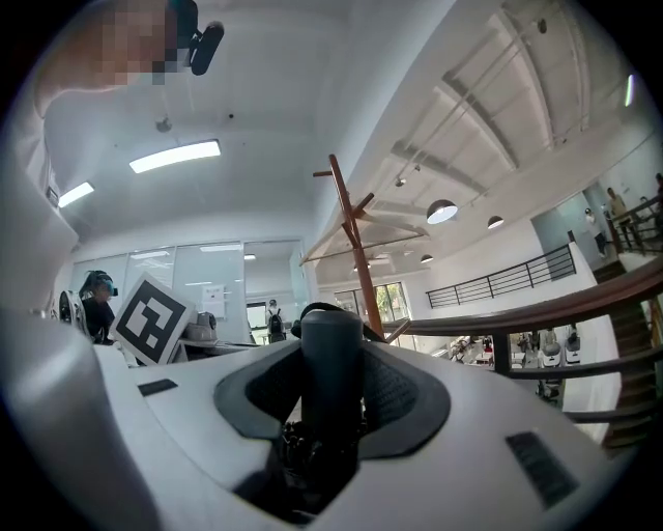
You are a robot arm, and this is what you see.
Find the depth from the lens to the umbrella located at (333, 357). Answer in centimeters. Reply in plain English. The z-distance from the camera to the umbrella located at (333, 357) is 8.0 centimeters.
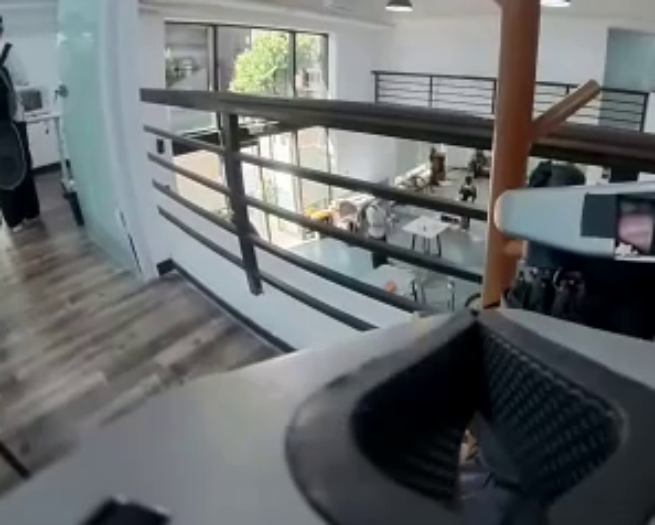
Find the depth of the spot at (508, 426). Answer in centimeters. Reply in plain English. The z-distance from the camera to the spot at (508, 426) is 9.2 centimeters.
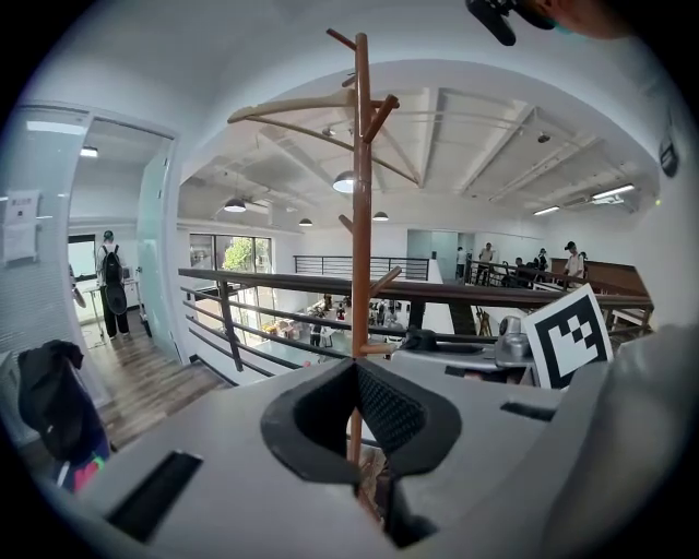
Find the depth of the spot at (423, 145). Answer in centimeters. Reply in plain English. The z-distance from the camera to the spot at (423, 145) is 293.5 centimeters.
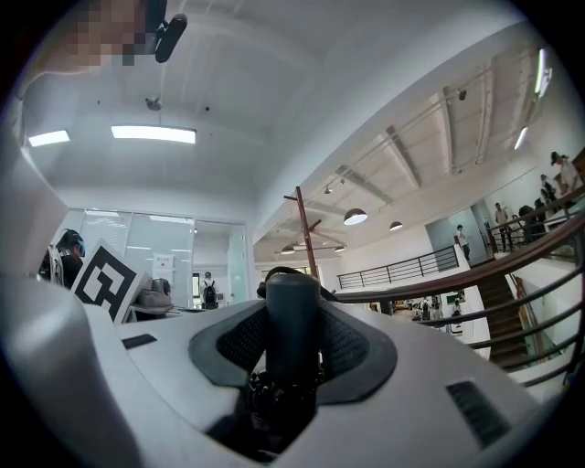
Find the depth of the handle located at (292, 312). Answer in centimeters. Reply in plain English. The z-distance from the camera to the handle located at (292, 312) is 8.7 centimeters.
